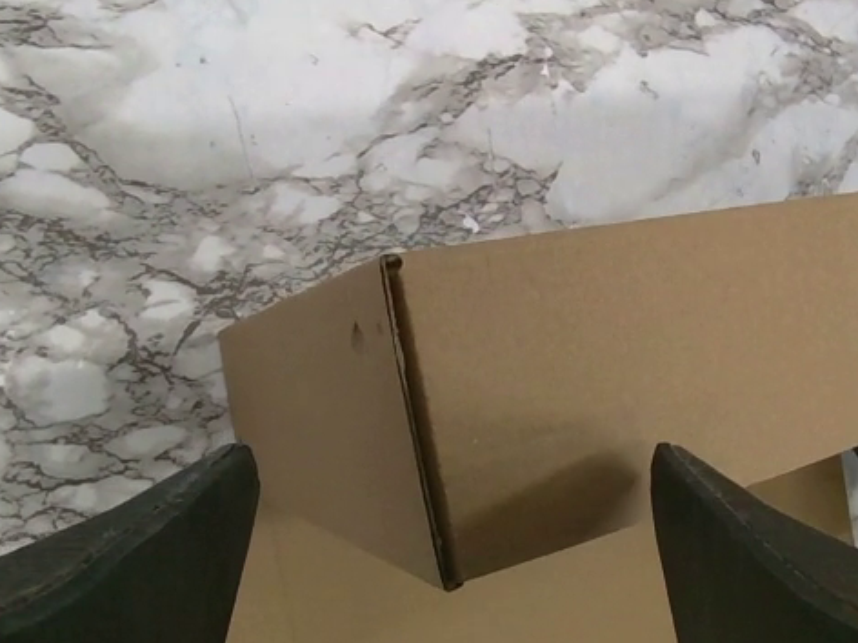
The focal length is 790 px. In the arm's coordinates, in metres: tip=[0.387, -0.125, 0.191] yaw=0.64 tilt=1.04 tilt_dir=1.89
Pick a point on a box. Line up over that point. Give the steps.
Box: at (462, 387)
Spot straight below the gripper: (450, 460)
Error right in the picture ~ -0.003 m
Error up in the picture ~ 0.013 m
Picture right, in the arm's axes = (cos(yaw), sin(yaw)) = (cos(0.64), sin(0.64)) = (0.802, 0.597)
Picture up, in the arm's axes = (-sin(yaw), cos(yaw)) = (-0.597, 0.802)
Move = error right * picture right + error up * picture up = -0.003 * (0.802, 0.597) + 0.013 * (-0.597, 0.802) = (-0.010, 0.009) m
Goal = tip + move = (0.387, -0.125) + (-0.010, 0.009) = (0.377, -0.116) m
Distance to move = sqrt((-0.010)**2 + 0.009**2) = 0.013 m
Lined up to begin with (within 0.02 m)? 0.013 < 0.02, so yes
